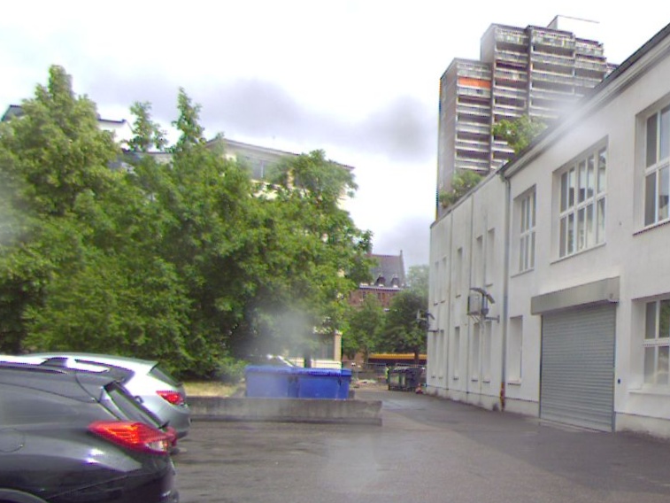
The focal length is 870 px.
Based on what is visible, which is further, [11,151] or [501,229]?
[11,151]

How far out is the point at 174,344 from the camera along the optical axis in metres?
27.9

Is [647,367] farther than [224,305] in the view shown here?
No

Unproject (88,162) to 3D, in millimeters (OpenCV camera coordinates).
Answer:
(-10627, -3661, 43668)

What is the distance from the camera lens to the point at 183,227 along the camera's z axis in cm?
2823

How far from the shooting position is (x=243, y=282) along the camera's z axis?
2814cm

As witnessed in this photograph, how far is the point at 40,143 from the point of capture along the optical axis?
4441cm

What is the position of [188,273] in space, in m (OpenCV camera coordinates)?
(-4.24, 0.69, 28.23)

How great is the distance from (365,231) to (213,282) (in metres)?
33.1

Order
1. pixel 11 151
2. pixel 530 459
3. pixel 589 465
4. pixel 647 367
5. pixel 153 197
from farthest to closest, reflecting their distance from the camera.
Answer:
pixel 11 151, pixel 153 197, pixel 647 367, pixel 530 459, pixel 589 465

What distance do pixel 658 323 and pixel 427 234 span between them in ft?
89.0

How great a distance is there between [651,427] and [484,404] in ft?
45.3

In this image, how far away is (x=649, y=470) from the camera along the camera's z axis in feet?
38.5

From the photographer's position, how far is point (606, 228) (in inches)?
851

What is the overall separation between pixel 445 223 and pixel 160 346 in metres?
17.6

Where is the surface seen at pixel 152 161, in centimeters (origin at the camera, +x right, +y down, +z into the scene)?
(-569, -271, 3125)

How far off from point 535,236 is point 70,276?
45.6ft

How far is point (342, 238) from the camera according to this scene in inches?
2338

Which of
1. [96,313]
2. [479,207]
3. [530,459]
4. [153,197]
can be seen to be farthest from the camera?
[479,207]

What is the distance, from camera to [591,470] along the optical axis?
456 inches

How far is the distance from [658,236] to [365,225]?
1686 inches

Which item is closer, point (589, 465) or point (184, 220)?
point (589, 465)

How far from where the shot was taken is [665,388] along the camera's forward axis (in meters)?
17.6
